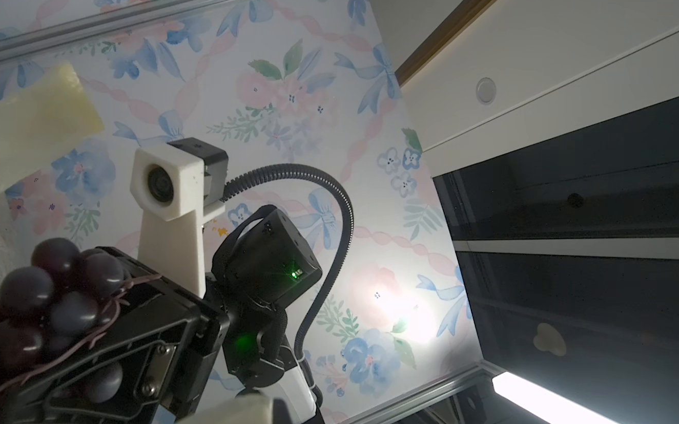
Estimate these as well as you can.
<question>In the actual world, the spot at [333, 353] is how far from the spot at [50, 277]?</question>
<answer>31 in.</answer>
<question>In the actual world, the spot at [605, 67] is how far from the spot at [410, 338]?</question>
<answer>55 in.</answer>
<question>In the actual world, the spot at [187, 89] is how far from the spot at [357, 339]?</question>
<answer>28 in.</answer>
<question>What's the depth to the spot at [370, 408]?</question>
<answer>34 in.</answer>
